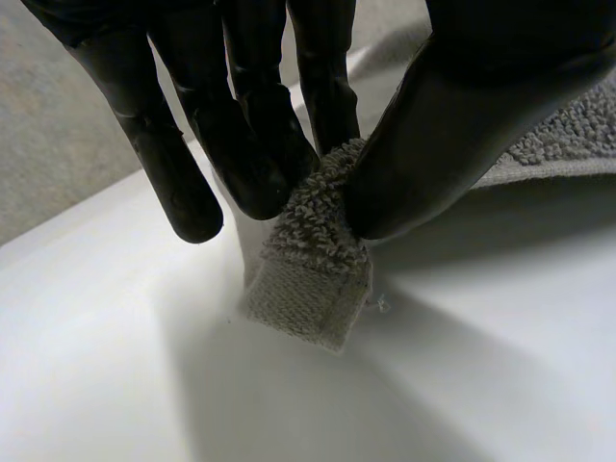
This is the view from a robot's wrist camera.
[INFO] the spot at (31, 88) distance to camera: 49.8 centimetres
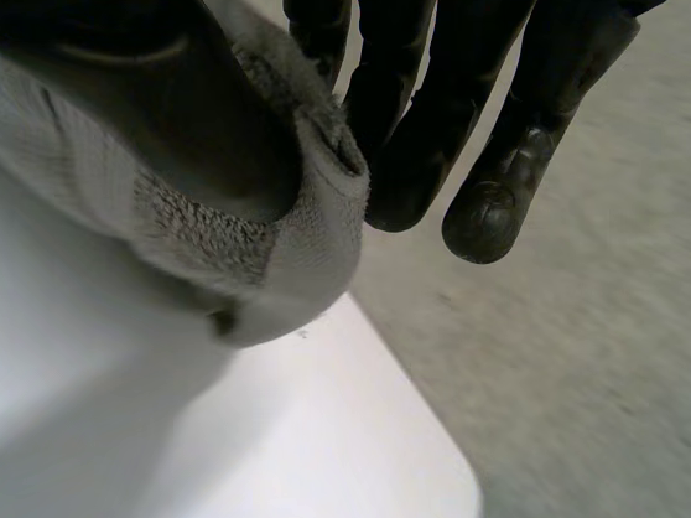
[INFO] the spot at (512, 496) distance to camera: 66.0 centimetres
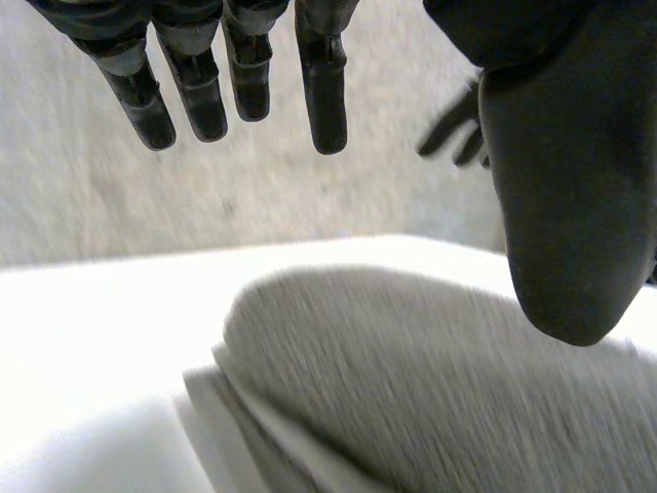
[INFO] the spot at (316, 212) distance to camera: 78.7 centimetres
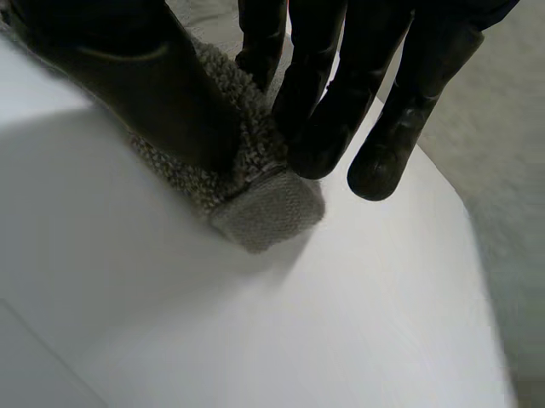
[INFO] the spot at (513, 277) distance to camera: 56.1 centimetres
